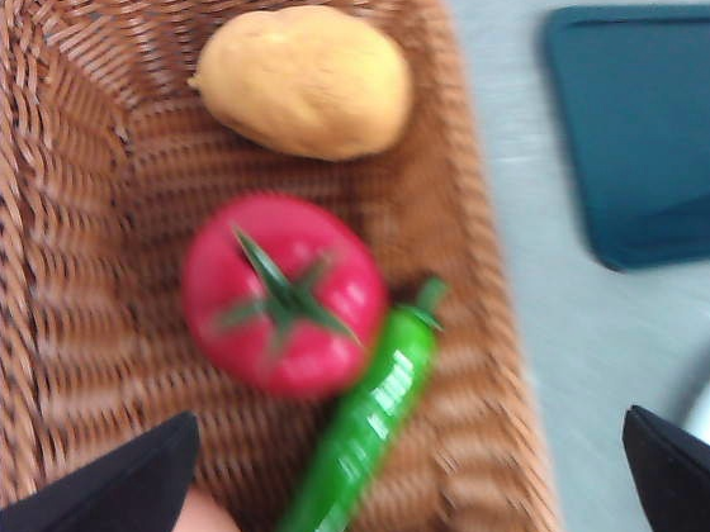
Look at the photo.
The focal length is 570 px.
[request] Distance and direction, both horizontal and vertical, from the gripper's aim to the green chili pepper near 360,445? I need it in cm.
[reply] 2.4 to the left, then 7.8 down
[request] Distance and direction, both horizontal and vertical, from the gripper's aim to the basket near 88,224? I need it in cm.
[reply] 14.2 to the left, then 0.8 up
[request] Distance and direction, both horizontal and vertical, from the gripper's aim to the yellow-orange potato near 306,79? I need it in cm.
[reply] 4.6 to the left, then 6.8 up
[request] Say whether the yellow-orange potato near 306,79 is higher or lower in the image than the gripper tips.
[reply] higher
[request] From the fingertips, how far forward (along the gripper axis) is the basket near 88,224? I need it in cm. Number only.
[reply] 14.0
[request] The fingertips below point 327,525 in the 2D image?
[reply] no
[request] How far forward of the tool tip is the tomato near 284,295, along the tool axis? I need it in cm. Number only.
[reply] 9.5
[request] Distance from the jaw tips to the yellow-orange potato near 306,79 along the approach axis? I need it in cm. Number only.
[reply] 15.3
